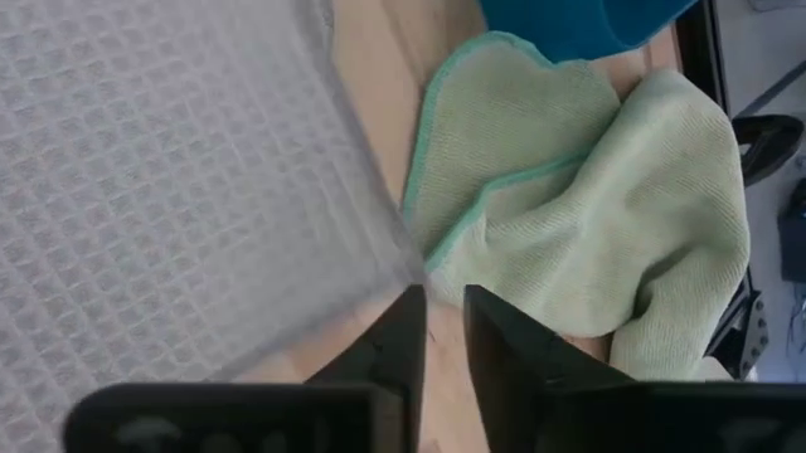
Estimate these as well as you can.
From the end effector fingertips to the light green towel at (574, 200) it is 5.4 inches.
